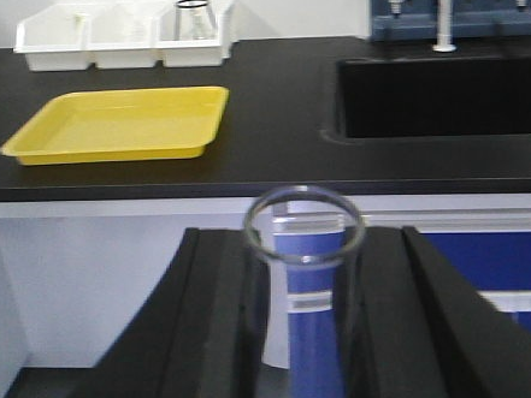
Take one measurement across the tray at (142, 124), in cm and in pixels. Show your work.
Actual size ≈ 33.5 cm
Edge pixels: (20, 129), (219, 121)
Size in the image = √((219 − 20)² + (129 − 121)²) = 199 px
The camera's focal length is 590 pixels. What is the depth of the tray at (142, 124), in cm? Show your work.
Distance = focal length × actual size / size in the image = 590 × 33.5 / 199 = 99.3 cm
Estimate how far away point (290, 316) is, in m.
0.09
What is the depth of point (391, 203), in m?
0.86
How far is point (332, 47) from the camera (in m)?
1.44
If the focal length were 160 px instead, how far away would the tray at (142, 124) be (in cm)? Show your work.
Distance = focal length × actual size / size in the image = 160 × 33.5 / 199 = 26.9 cm
